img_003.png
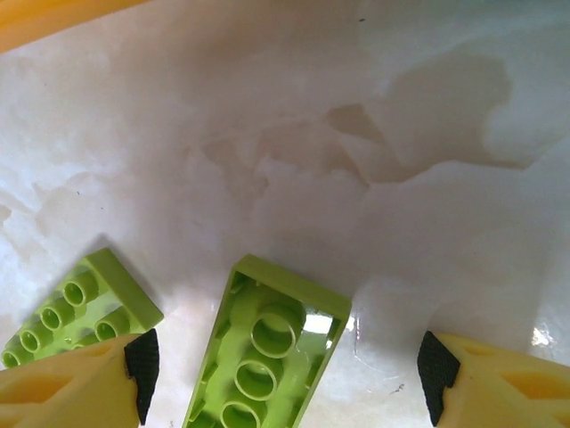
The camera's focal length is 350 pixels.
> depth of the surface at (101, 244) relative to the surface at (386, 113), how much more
approximately 0.036 m
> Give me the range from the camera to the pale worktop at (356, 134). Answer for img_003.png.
approximately 0.086 m
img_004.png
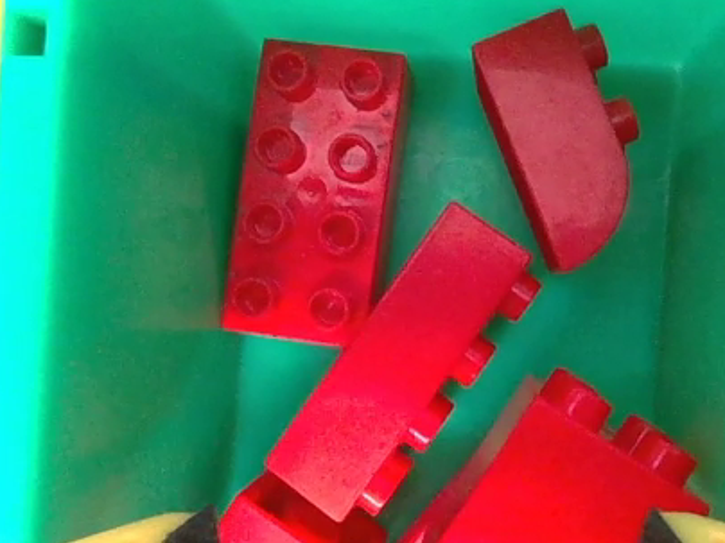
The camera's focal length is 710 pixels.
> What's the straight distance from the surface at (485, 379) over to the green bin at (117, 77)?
approximately 0.099 m
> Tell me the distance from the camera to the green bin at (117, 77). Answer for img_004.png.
approximately 0.113 m
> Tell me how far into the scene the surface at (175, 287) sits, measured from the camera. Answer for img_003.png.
approximately 0.114 m
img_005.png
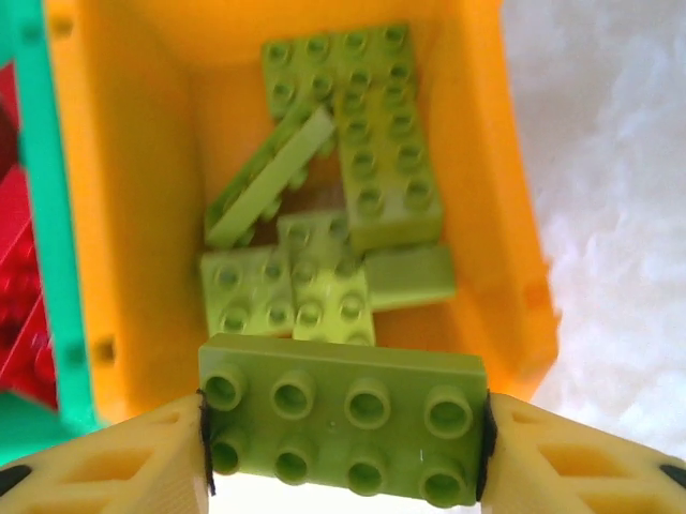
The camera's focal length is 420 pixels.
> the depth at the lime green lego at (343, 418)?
approximately 0.084 m
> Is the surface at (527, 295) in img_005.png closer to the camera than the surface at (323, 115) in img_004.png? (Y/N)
Y
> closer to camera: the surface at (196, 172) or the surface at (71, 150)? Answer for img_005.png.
the surface at (71, 150)
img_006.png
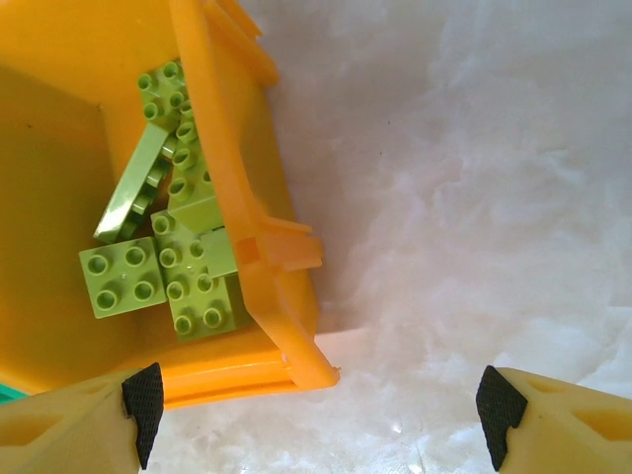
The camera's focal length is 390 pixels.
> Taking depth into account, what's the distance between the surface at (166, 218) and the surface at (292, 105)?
approximately 0.082 m
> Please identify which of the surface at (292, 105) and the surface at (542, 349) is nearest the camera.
the surface at (542, 349)
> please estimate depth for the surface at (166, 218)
approximately 0.181 m
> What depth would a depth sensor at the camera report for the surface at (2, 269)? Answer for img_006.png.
approximately 0.150 m
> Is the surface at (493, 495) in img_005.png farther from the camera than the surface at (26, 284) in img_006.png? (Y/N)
N
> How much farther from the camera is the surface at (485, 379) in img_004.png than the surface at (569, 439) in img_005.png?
0.090 m
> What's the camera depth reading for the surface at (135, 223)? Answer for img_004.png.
approximately 0.120 m
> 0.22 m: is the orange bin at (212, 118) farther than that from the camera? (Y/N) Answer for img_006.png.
N
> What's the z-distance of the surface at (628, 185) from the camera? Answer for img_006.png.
approximately 0.151 m
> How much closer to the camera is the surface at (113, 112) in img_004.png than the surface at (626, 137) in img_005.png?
0.070 m
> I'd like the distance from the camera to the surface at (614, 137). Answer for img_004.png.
approximately 0.129 m
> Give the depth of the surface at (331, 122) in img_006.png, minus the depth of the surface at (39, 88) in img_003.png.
0.075 m
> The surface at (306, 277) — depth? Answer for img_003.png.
approximately 0.099 m
